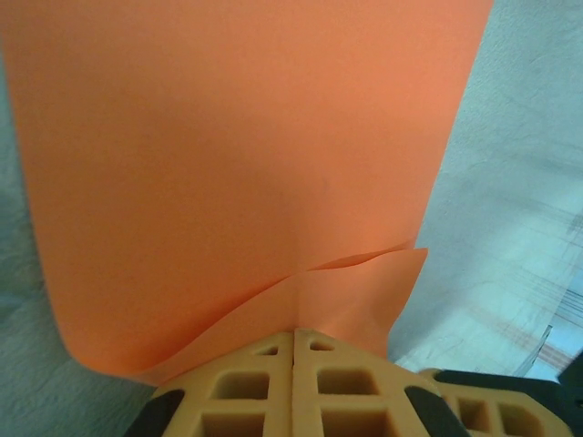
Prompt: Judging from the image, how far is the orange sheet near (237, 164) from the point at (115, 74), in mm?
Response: 23 millimetres.

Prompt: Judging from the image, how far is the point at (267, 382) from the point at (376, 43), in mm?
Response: 71 millimetres.

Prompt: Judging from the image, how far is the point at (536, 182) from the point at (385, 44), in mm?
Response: 165 millimetres.

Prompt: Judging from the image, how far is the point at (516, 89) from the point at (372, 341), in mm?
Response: 104 millimetres.

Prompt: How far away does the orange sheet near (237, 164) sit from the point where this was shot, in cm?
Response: 6.2 centimetres.

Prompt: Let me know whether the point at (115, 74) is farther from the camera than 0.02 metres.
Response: Yep.

